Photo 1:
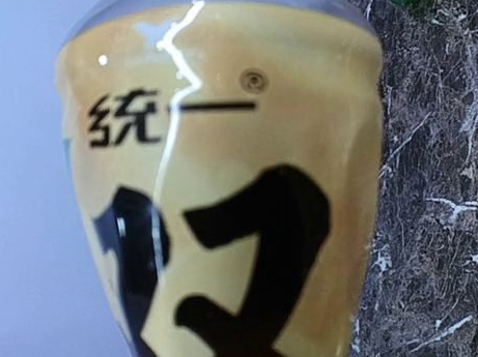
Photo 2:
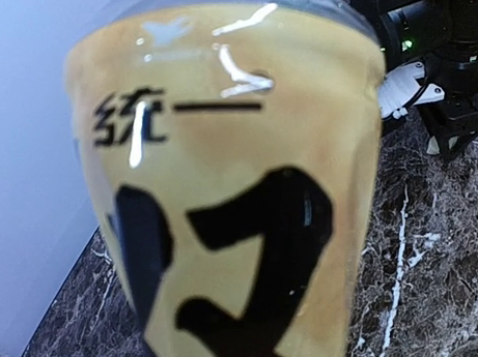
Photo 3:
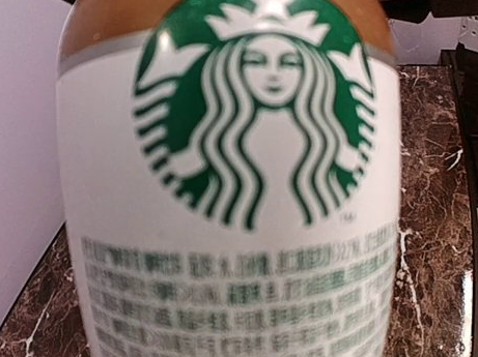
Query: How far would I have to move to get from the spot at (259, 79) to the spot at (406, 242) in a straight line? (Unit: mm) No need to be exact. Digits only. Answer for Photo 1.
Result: 397
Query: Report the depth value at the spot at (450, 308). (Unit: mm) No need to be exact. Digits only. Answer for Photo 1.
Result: 304
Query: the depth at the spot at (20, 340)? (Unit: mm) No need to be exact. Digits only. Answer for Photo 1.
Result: 493
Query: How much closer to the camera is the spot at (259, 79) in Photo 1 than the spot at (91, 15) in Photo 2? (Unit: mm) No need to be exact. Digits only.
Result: 498
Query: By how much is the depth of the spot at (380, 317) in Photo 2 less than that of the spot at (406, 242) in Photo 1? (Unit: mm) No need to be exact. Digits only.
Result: 79
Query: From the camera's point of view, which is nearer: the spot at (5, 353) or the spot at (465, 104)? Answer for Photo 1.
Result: spot at (465, 104)
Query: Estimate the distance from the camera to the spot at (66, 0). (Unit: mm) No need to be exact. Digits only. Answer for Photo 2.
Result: 506
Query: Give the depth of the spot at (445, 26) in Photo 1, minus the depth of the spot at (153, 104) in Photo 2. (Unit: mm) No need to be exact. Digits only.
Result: 329
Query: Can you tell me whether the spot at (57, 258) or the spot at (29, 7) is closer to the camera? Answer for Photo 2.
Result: spot at (29, 7)
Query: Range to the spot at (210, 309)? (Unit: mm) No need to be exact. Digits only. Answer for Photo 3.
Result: 48
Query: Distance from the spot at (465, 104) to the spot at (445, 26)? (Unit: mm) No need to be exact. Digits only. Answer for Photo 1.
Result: 120
